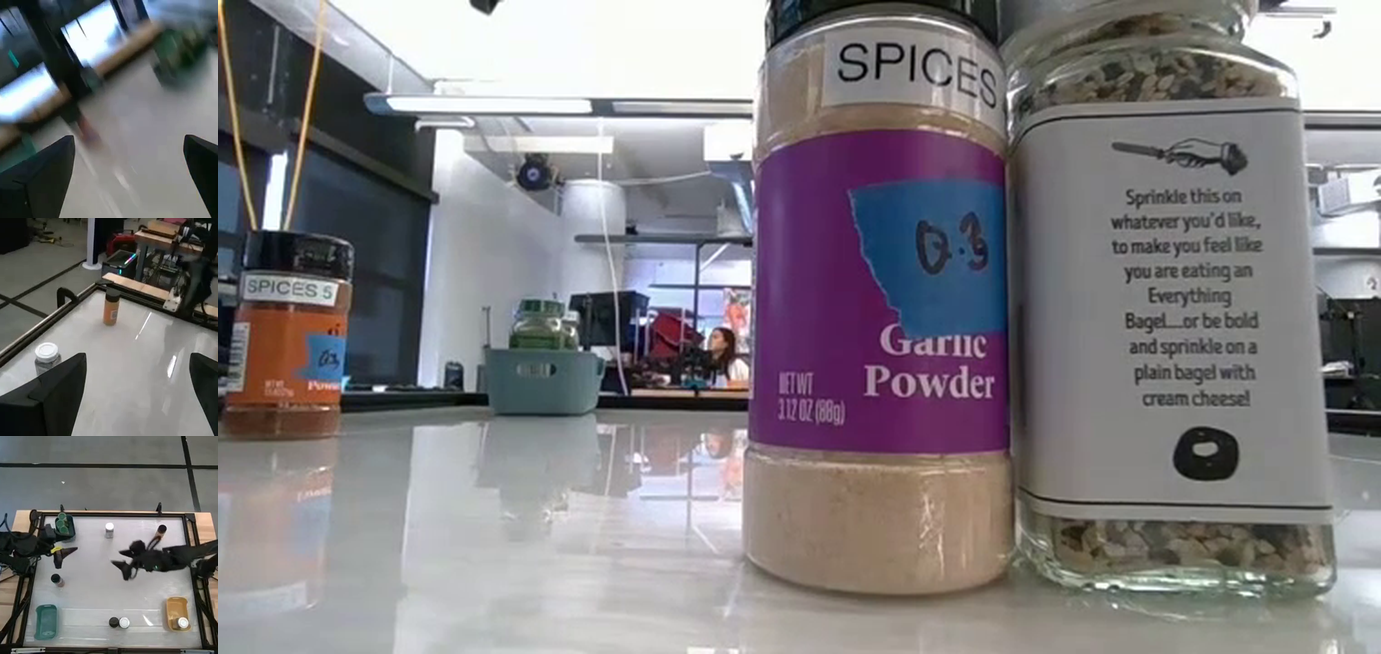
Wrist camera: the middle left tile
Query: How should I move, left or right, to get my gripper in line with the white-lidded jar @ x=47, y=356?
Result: Left
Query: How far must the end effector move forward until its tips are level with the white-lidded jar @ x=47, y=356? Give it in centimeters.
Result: 24.2 centimeters
